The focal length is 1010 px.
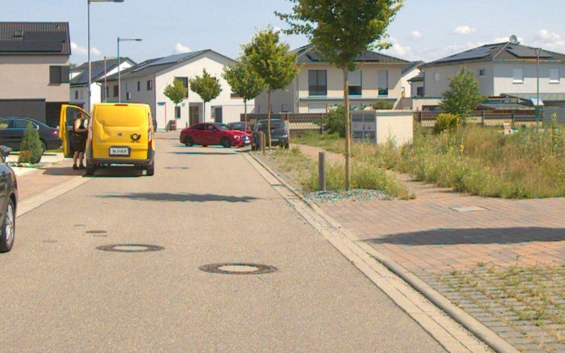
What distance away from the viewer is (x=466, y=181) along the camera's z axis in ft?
69.9

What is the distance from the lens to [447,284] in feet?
32.1

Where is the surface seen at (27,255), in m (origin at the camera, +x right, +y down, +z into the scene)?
(-2.97, 0.88, 11.69)

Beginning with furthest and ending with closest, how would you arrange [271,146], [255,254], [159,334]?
[271,146] → [255,254] → [159,334]

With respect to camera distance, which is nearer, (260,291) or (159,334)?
(159,334)

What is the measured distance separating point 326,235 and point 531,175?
8255 millimetres

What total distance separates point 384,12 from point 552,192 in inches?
183

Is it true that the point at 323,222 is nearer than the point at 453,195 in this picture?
Yes

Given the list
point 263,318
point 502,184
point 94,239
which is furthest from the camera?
point 502,184

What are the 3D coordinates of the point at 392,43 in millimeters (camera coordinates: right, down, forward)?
(2240, -2582, 20723)

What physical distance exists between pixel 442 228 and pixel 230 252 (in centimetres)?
386

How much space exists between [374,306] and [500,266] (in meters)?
2.50

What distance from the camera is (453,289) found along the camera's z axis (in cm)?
946

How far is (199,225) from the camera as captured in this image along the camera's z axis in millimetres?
15509

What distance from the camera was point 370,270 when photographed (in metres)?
11.0

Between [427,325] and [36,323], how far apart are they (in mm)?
3011

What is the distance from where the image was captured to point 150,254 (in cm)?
1208

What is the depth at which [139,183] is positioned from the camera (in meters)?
25.4

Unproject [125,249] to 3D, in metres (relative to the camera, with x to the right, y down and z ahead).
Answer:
(-1.92, 0.86, 12.40)

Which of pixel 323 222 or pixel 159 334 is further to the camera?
pixel 323 222

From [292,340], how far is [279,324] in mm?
564

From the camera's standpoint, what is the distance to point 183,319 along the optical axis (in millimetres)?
7976

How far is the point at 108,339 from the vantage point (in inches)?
284
